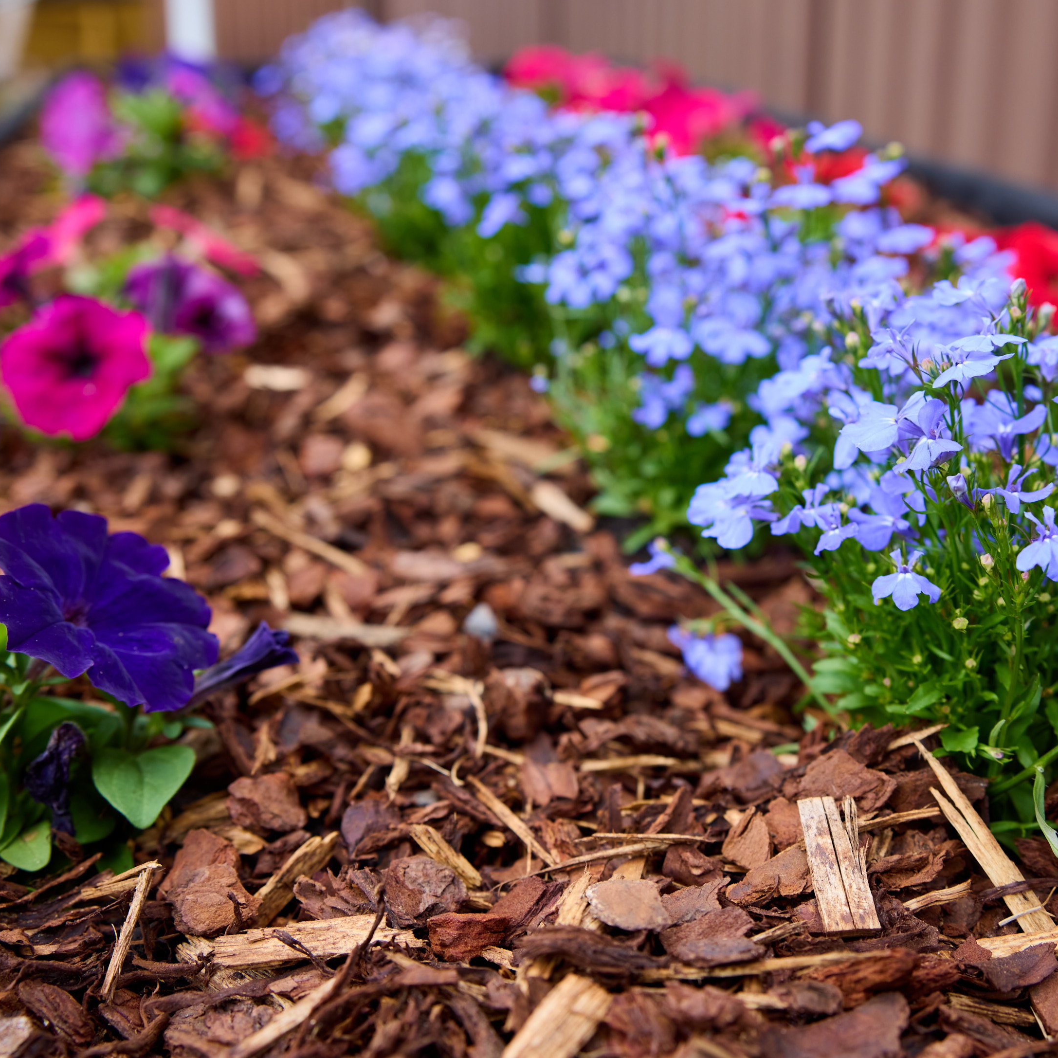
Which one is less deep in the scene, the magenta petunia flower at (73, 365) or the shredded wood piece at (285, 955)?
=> the shredded wood piece
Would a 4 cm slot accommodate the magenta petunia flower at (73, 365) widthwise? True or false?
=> false
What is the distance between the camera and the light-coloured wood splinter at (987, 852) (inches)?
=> 15.6 in
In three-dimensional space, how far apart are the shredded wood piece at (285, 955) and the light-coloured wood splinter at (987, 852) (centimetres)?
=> 19.0 cm
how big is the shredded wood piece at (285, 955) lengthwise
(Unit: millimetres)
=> 62 mm
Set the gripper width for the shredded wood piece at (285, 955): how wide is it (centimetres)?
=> 1.0 cm
